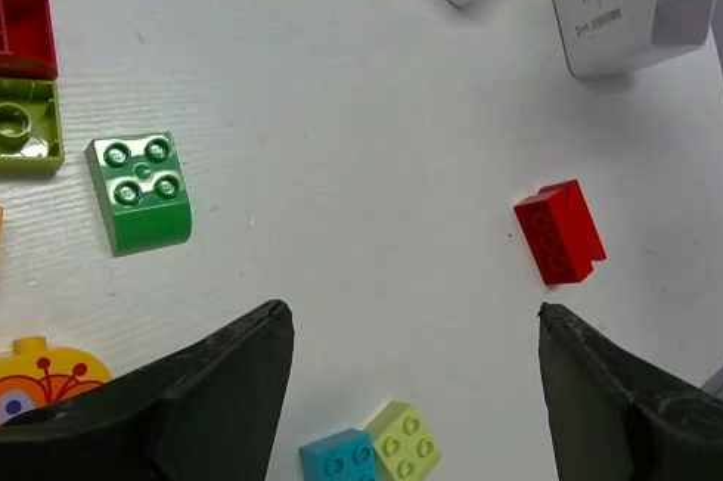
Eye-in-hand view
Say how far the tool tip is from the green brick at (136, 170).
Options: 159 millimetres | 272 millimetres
159 millimetres
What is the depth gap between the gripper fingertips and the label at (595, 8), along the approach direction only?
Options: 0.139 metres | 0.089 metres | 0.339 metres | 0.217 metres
0.339 metres
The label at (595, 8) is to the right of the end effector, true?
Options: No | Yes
Yes
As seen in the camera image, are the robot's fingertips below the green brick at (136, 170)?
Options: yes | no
yes
